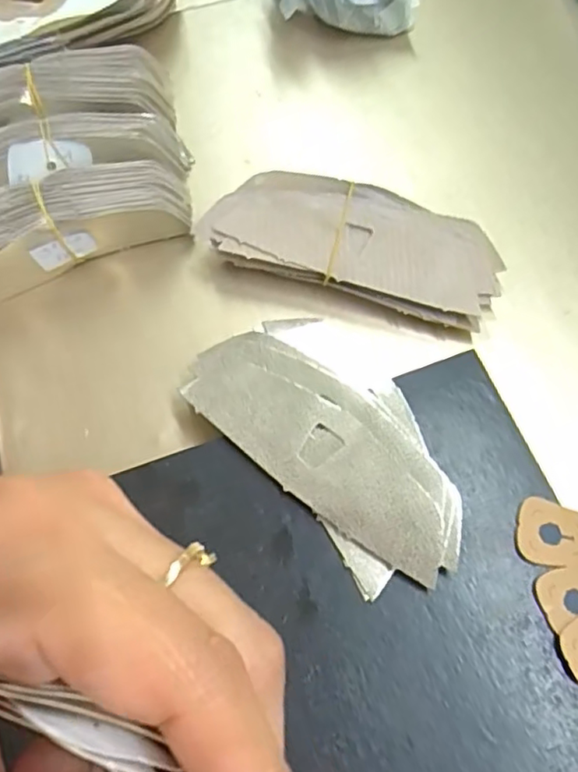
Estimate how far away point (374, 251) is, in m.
0.391
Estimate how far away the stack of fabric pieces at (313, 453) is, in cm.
33.4
